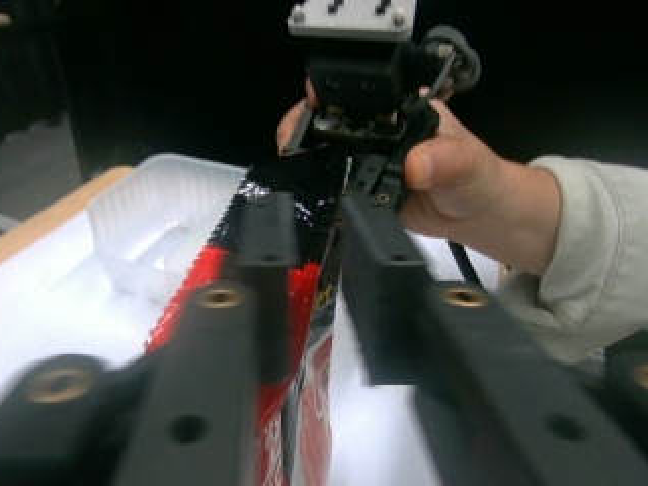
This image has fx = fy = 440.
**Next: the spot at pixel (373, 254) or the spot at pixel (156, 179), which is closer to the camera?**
The spot at pixel (373, 254) sits closer.

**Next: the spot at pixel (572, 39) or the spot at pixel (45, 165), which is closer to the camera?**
The spot at pixel (572, 39) sits closer.

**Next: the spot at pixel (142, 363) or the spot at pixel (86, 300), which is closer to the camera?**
The spot at pixel (142, 363) sits closer.

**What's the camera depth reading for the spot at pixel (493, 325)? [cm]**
7.1 cm or so.

